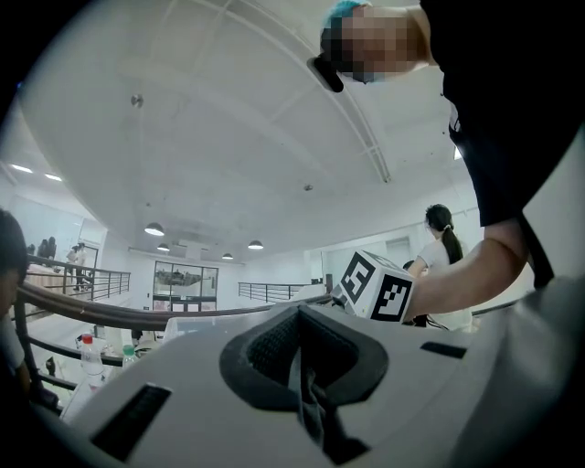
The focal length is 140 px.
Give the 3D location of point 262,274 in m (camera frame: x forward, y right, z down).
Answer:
(6.458, -1.513, 1.936)

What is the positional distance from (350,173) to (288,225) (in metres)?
2.909

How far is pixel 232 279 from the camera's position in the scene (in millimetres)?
7154

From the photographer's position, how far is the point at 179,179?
2.826 meters

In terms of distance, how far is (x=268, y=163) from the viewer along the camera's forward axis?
9.356 ft

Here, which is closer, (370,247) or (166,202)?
(166,202)

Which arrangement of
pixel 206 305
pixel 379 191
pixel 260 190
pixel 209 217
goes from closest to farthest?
1. pixel 379 191
2. pixel 260 190
3. pixel 209 217
4. pixel 206 305

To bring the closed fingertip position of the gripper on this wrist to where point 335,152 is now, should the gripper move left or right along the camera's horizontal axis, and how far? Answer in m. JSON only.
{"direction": "right", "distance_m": 0.872}

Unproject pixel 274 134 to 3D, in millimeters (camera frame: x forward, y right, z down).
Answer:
(2124, -343, -1783)

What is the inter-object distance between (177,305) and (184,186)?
581.4cm

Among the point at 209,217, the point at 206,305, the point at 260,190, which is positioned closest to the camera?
the point at 260,190

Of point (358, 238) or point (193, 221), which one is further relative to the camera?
point (193, 221)

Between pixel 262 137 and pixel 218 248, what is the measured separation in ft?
19.902

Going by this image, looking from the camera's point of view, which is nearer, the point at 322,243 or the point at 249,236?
the point at 322,243

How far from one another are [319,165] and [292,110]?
4.615ft

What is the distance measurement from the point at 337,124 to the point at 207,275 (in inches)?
319.44

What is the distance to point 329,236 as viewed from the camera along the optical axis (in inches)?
162.53

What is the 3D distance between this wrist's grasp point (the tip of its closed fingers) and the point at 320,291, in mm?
3804

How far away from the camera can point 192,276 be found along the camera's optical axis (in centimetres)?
594.9

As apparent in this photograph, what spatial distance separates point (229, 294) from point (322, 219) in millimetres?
6335

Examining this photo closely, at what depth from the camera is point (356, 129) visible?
184.2 centimetres

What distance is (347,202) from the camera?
12.619 feet

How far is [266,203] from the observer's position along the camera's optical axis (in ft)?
14.732

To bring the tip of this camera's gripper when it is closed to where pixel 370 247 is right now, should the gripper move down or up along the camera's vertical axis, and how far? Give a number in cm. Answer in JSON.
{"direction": "down", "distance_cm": 44.0}

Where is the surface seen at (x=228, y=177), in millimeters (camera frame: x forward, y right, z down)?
(3197, -1666, -1468)

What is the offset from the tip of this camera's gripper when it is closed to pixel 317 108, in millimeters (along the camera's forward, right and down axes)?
(1592, 364, -2051)

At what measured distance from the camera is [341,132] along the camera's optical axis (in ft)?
6.890
